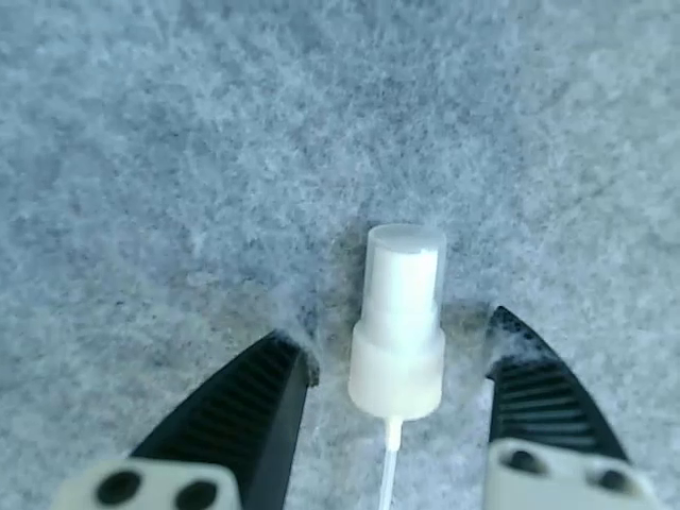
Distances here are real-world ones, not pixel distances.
Kindly provide the distance between the spot at (271, 184) and the spot at (303, 43). roughly 3.1 cm
How far from the camera would you say the spot at (271, 184) is? Around 11.3 cm.
Is the gap between the camera and the spot at (613, 91) smaller than 6.3 cm? Answer yes or no. no
Depth estimate for the spot at (559, 63), please. It's roughly 10.3 cm from the lens.
